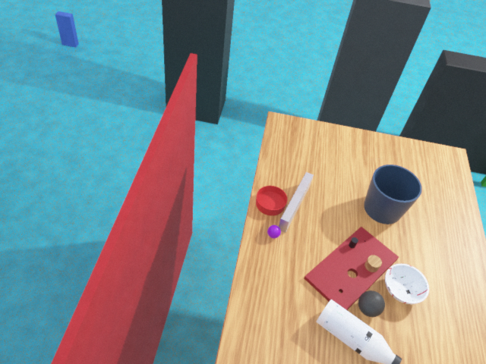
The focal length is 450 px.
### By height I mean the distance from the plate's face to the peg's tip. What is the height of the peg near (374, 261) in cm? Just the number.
2

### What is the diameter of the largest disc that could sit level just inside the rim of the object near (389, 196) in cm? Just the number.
11

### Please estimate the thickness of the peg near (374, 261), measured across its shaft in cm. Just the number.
3

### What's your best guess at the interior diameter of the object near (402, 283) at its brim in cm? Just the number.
9

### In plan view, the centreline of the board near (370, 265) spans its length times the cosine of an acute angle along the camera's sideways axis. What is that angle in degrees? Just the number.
43

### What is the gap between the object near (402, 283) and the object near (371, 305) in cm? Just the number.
3

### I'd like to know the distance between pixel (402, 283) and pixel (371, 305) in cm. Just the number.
14

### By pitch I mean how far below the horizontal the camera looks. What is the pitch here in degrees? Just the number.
49

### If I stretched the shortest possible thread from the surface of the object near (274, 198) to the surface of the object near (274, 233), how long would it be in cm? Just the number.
4

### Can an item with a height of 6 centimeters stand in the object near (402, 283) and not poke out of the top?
no

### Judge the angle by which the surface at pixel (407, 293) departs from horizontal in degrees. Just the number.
0

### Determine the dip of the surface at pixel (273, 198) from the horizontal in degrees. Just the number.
0

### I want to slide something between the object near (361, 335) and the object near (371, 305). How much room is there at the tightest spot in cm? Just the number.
3

